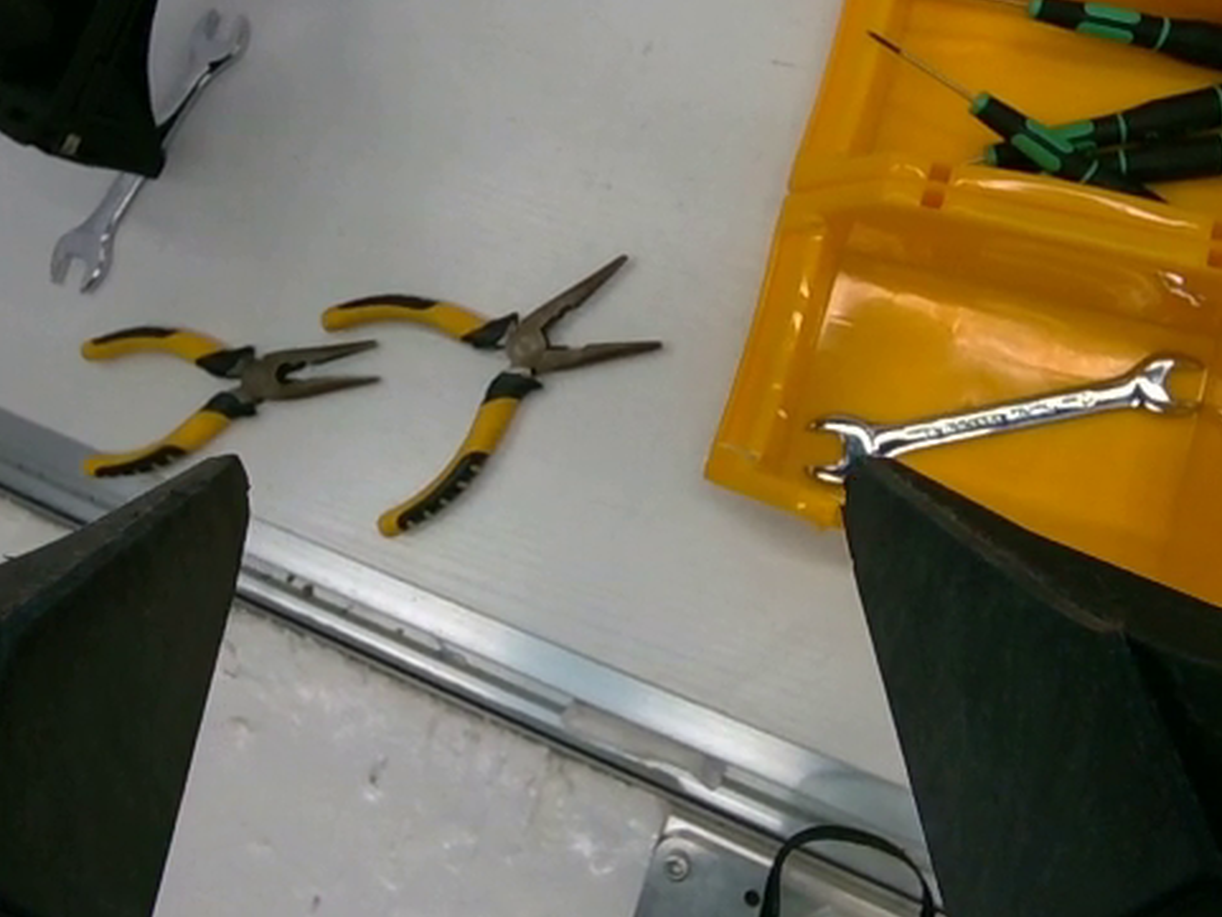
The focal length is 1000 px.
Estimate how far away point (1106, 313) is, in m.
0.376
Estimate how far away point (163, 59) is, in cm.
54.1
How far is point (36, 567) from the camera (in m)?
0.100
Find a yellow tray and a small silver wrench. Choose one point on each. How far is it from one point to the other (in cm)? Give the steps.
Yellow tray: at (938, 280), depth ≈ 40.0 cm
Small silver wrench: at (1141, 387), depth ≈ 37.2 cm
Offset across the image ≈ 7.8 cm
Depth offset = 40.0 - 37.2 = 2.8 cm
Straight-line distance = sqrt(offset across the image^2 + depth offset^2) = sqrt(7.8^2 + 2.8^2) = 8.3 cm
